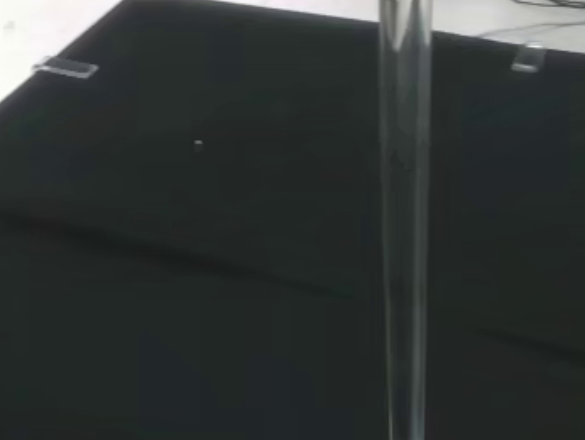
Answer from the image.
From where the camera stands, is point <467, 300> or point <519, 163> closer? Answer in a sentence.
That's point <467, 300>.
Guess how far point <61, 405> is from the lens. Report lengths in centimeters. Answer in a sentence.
It's roughly 51 cm from the lens.
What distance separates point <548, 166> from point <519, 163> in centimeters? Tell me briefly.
Close to 2 cm.
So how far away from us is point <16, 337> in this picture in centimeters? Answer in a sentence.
It's 55 cm away.
